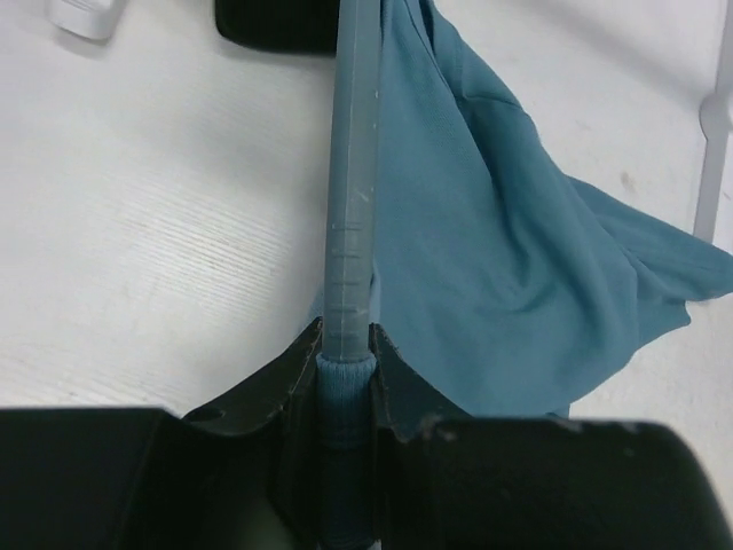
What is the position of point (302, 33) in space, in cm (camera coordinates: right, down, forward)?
(-4.1, -16.6, 30.2)

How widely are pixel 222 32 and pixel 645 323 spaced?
0.397 m

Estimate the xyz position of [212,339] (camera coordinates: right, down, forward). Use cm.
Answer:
(-9.7, 3.8, 28.7)

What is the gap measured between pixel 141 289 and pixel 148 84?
0.133 metres

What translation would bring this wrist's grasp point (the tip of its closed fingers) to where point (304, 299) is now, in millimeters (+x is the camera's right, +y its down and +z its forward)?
(-36, -4, 158)

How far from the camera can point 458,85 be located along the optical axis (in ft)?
1.077

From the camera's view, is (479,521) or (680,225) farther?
(680,225)

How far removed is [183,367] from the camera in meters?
0.281

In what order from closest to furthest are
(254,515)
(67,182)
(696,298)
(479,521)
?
(479,521)
(254,515)
(67,182)
(696,298)

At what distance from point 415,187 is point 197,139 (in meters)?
0.151

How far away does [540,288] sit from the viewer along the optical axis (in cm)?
34.0

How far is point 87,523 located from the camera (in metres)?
0.029

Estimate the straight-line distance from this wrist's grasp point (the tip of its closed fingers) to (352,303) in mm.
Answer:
46

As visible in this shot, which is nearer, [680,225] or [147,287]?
[147,287]

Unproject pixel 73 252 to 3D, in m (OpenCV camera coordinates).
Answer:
(-0.175, -0.017, 0.269)

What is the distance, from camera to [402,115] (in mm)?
313

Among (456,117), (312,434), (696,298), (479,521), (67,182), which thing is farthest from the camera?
(696,298)

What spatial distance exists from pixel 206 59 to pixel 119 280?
0.158 meters

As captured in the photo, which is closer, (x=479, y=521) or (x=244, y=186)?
(x=479, y=521)

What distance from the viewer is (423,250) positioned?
322mm

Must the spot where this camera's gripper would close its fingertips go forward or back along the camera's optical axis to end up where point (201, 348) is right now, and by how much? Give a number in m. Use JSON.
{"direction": "forward", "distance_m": 0.136}

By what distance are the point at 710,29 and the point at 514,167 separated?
1.059ft

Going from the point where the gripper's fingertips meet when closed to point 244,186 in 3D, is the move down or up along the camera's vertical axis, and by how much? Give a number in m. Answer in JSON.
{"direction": "up", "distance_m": 0.080}

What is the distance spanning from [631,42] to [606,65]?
1.67 inches

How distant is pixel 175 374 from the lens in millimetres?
279

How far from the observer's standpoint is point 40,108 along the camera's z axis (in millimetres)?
270

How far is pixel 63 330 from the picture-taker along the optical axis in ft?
0.864
